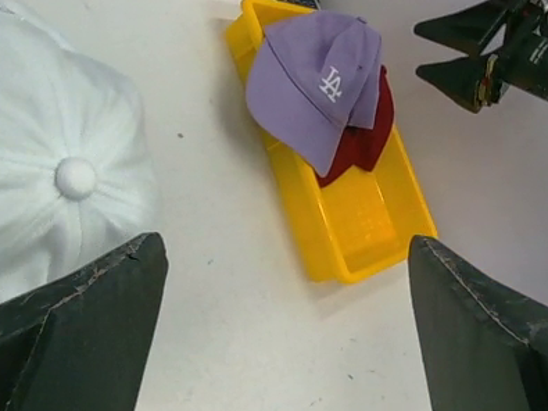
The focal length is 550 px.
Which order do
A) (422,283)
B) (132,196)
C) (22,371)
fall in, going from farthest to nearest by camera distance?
(132,196) > (422,283) > (22,371)

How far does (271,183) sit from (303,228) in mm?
69

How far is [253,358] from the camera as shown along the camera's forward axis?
56.9cm

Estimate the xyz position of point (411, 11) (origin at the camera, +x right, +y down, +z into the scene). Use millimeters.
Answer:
(223, -314, 861)

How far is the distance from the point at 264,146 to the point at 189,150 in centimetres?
11.8

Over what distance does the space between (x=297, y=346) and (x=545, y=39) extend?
41.4 cm

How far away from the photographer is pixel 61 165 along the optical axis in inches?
8.37

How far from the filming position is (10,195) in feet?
0.658

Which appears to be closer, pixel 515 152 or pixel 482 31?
pixel 482 31

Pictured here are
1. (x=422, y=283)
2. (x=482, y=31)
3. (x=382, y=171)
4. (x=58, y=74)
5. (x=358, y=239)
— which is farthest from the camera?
(x=382, y=171)

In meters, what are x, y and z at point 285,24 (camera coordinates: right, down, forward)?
(0.014, -0.223, 0.664)

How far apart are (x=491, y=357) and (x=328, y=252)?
549 millimetres

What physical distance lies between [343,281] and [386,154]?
272 mm

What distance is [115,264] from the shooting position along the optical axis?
0.118 m

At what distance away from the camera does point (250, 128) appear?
67.9 centimetres

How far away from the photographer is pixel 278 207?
0.667 metres

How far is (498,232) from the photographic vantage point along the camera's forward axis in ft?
2.751

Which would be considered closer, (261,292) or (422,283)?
(422,283)

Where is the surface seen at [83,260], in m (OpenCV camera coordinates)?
(-0.077, 0.022, 0.228)

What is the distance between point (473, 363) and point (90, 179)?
172 mm

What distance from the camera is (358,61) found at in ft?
2.234

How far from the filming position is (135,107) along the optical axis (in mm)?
263
